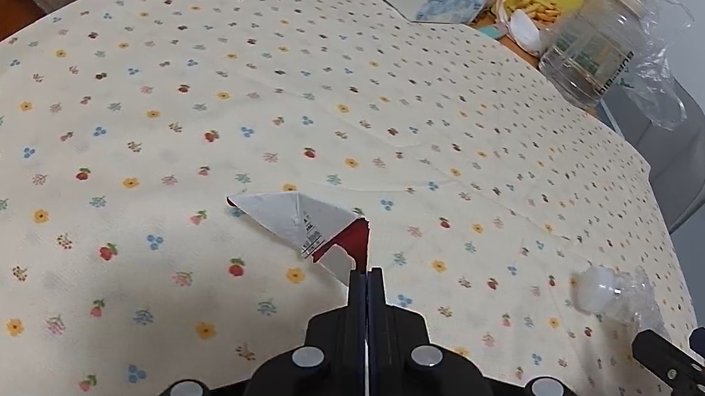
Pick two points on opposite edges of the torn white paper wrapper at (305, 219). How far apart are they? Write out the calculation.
Real size: about 2.1 cm
Edges: (289, 244), (318, 200)
Size in pixels = sqrt((318 - 289)^2 + (244 - 200)^2) = 53 px
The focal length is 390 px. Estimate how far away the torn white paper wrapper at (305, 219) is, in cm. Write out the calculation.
Distance = focal length * real size / size in pixels = 390 * 2.1 / 53 = 15.5 cm
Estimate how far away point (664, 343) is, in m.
0.150
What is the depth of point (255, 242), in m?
0.169
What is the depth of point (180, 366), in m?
0.119
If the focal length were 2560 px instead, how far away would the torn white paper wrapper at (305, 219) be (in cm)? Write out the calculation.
Distance = focal length * real size / size in pixels = 2560 * 2.1 / 53 = 101.4 cm
